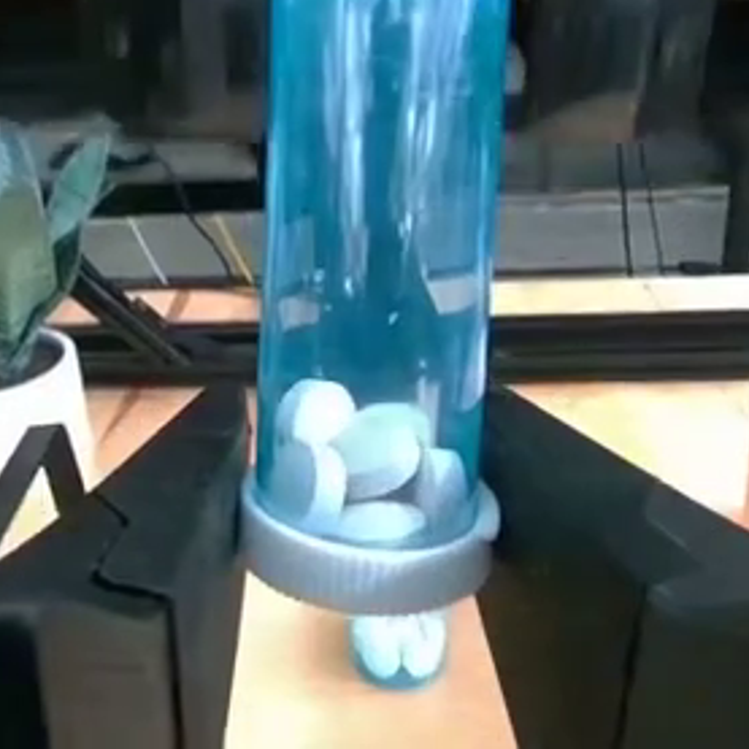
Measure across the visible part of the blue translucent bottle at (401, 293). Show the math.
Actual span ≈ 2.2 cm
Edges: (263, 290), (490, 295)
Span in pixels = √((490 − 263)² + (295 − 290)²) = 227 px
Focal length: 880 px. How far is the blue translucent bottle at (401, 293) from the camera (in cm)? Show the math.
Distance from the camera = focal length × actual span / span in pixels = 880 × 2.2 / 227 = 8.5 cm
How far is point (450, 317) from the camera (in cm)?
8.4
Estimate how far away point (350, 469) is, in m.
0.085
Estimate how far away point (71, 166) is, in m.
0.501
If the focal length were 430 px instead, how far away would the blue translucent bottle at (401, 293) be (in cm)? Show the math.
Distance from the camera = focal length × actual span / span in pixels = 430 × 2.2 / 227 = 4.2 cm
